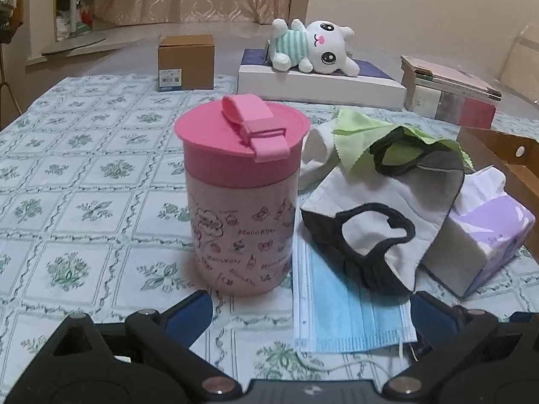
1. Which horizontal direction in the camera image points from the blue surgical mask at (x=338, y=315) toward the pink cup at (x=241, y=142): right or left?
left
2. Suppose the blue surgical mask at (x=338, y=315) and the white plush bunny at (x=317, y=47) were aligned directly in front of the lens, one behind the other. Which would hide the other, the white plush bunny at (x=317, y=47) or the blue surgical mask at (x=338, y=315)?
the blue surgical mask
3. Compared with the pink cup at (x=241, y=142), does the white plush bunny at (x=317, y=47) need the focus ring turned more toward infinity?
yes
4. If a visual-servo error is the blue surgical mask at (x=338, y=315)'s pixel position minus the pink cup at (x=241, y=142)'s, does the x part of that error point left or right?
right
